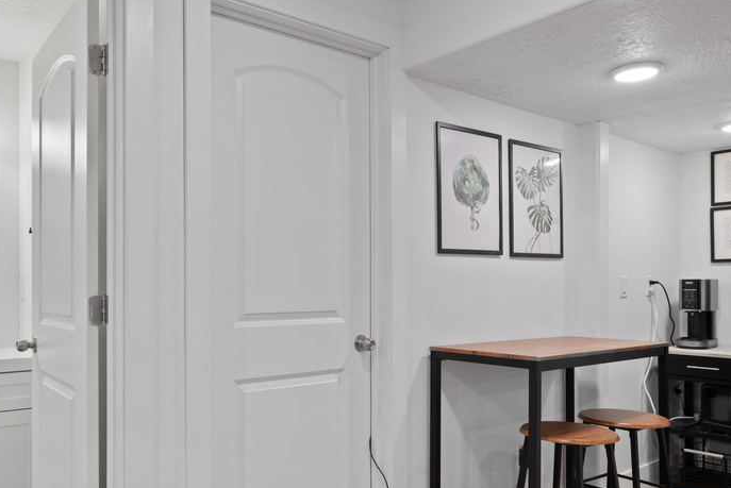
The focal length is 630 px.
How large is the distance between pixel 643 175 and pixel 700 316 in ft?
2.94

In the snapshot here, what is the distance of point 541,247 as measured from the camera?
317 centimetres

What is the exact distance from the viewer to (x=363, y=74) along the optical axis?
8.22 feet

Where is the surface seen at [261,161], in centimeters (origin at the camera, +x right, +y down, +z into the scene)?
(-36, -28, 215)

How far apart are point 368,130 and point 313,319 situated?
2.54ft

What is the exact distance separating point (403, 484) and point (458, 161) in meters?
1.36

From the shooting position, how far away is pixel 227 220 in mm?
2021

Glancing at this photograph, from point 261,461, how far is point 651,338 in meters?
2.77

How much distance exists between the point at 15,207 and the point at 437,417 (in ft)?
7.74

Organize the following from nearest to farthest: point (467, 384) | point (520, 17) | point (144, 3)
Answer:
point (144, 3), point (520, 17), point (467, 384)

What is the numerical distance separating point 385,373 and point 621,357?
0.97 m

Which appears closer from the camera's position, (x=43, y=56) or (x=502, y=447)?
(x=43, y=56)

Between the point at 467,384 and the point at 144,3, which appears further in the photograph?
the point at 467,384

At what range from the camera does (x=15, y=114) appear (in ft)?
10.4

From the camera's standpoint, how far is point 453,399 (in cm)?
267

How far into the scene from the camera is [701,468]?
12.2ft

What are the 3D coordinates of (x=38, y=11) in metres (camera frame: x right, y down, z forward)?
(-1.41, -1.00, 2.63)

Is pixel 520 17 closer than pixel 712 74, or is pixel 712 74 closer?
pixel 520 17

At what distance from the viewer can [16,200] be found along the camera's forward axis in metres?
3.12

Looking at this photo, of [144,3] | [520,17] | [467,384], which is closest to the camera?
[144,3]

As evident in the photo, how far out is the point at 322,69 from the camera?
236 centimetres

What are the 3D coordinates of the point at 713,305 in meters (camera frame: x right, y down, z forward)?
(2.04, 0.38, 3.96)

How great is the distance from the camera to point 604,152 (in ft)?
11.3
